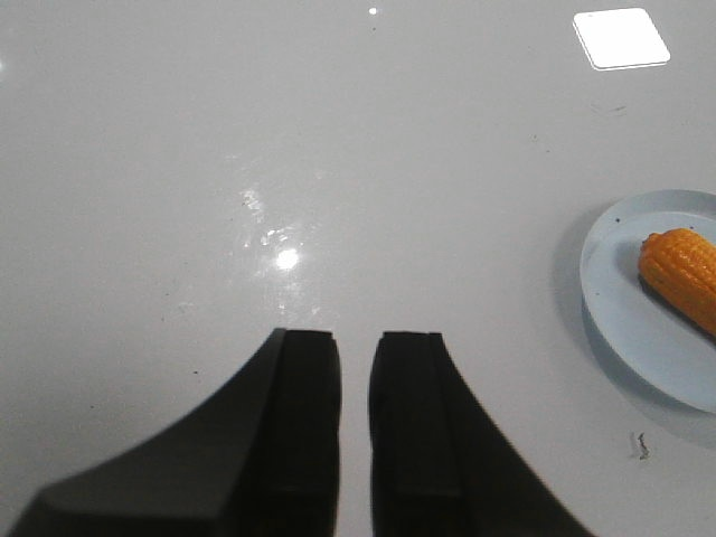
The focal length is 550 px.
What's the z-distance of the spot at <297, 90> from the camera? Tell me briefly. 21.5 inches or so.
Is the spot at <229, 455> less than 1 inch from the camera? No
Is the spot at <374, 439> in excess of 5 inches from the lens? No
What is the depth value of the spot at <373, 186>? Answer in a sentence. The depth is 19.0 inches.
